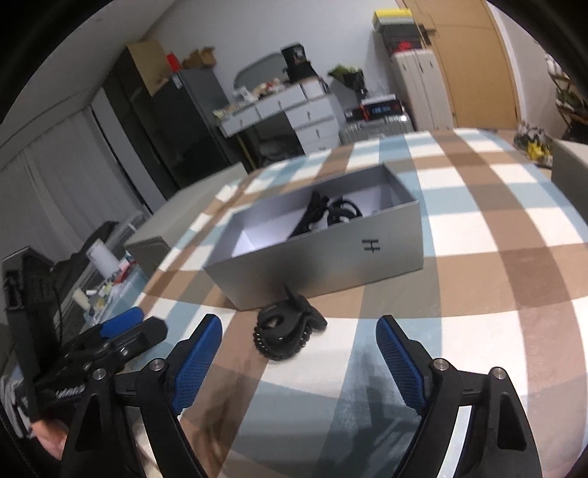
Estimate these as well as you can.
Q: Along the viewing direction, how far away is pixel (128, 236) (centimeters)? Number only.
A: 135.9
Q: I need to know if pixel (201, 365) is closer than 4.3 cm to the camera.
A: no
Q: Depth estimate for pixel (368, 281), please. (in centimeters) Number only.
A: 18.2
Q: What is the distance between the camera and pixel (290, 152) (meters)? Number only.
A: 1.816
